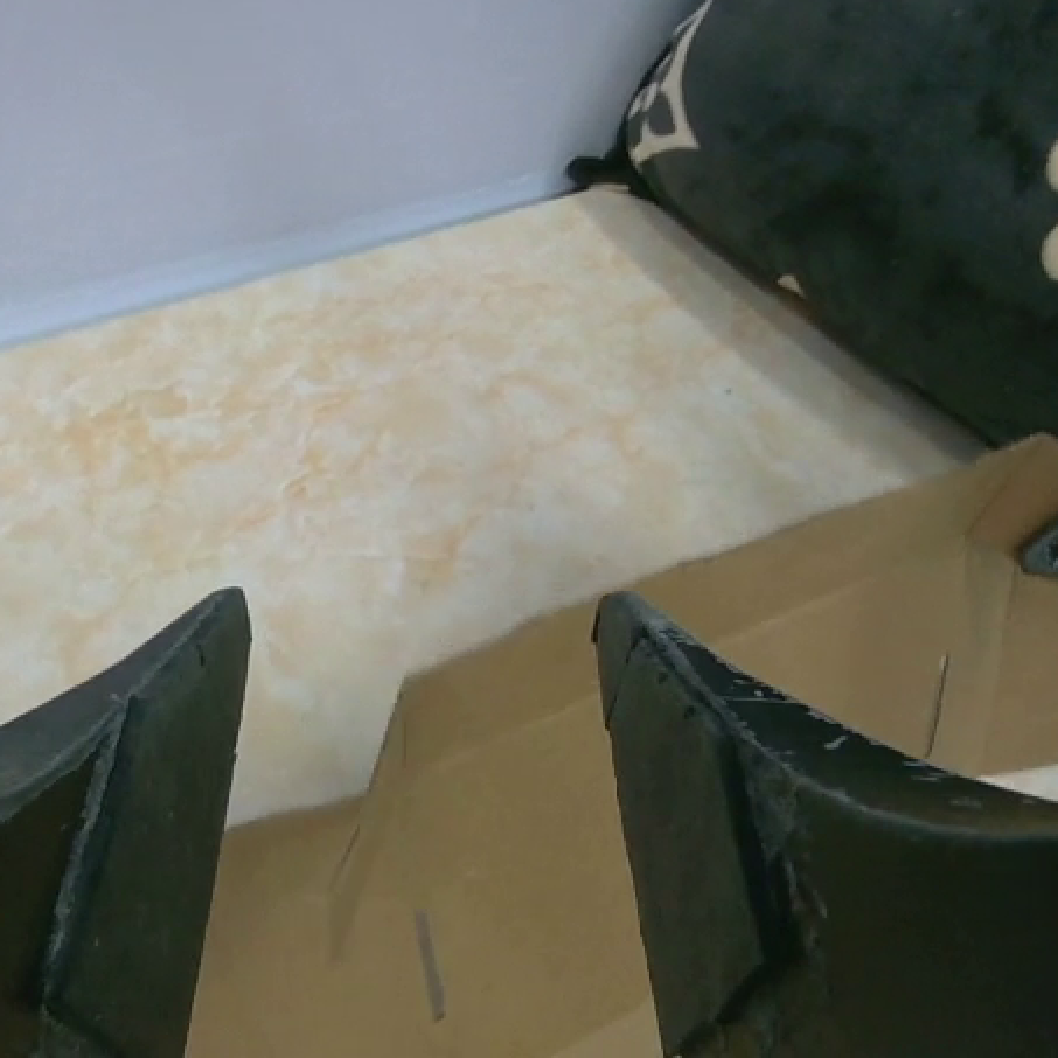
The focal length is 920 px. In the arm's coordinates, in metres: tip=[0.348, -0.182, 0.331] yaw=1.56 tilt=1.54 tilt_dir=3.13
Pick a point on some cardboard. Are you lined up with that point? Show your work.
Cardboard: at (444, 916)
Going straight down, the gripper lands at: (384, 952)
Offset right in the image ≈ 0.022 m
Offset up in the image ≈ 0.012 m
Image right, in the arm's axes = (cos(yaw), sin(yaw)) = (cos(1.56), sin(1.56)) = (0.011, 1.000)
Image up, in the arm's axes = (-sin(yaw), cos(yaw)) = (-1.000, 0.011)
Move = offset right · image right + offset up · image up = 0.022 · (0.011, 1.000) + 0.012 · (-1.000, 0.011) = (-0.012, 0.022) m
Goal = tip + move = (0.348, -0.182) + (-0.012, 0.022) = (0.336, -0.160) m
Length of the move = √((-0.012)² + 0.022²) = 0.025 m
Lined up (within 0.02 m)? 0.025 ≥ 0.02, so no
